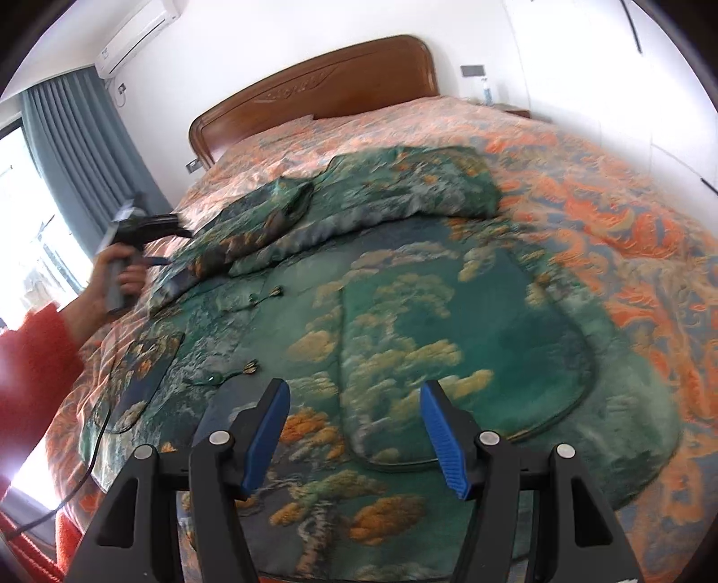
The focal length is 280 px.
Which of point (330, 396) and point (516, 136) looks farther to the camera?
point (516, 136)

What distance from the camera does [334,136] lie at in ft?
3.368

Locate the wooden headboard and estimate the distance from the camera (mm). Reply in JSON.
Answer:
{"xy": [313, 90], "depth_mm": 1403}

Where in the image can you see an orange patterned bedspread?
(628,215)

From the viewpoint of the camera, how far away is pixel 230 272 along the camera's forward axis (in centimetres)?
34.0

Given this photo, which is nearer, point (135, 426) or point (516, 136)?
point (135, 426)

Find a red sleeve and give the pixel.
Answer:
(32, 358)

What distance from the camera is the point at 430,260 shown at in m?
0.205

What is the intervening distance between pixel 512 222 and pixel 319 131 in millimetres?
1392

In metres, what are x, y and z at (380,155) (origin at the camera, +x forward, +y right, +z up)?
(0.441, 0.048, 0.277)

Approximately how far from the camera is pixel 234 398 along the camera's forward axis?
0.562 ft

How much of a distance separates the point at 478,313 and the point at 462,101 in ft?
4.528

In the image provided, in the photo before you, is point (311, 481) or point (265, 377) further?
point (265, 377)

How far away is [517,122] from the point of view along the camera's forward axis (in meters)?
0.471

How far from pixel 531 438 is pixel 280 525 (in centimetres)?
12.9

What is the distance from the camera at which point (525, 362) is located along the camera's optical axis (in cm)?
12.2

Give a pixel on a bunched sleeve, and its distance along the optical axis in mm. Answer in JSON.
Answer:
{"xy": [269, 210], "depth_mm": 360}

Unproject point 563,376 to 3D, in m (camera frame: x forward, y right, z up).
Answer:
(0.106, 0.105, -0.034)

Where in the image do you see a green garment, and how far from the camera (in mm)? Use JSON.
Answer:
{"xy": [404, 314], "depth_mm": 175}

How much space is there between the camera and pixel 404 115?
0.964 meters

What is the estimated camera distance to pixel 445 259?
0.201 meters

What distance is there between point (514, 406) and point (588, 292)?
100 millimetres
